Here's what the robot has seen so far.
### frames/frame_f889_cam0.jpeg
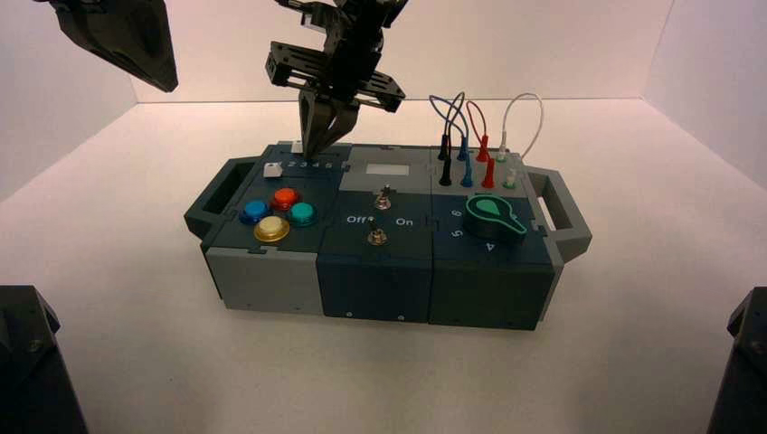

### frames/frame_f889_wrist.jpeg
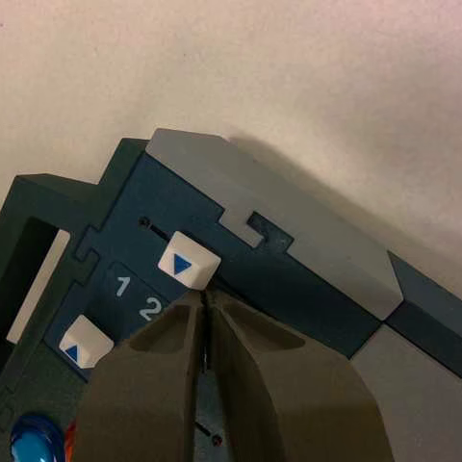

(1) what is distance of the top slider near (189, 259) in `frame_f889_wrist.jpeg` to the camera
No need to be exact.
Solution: 5 inches.
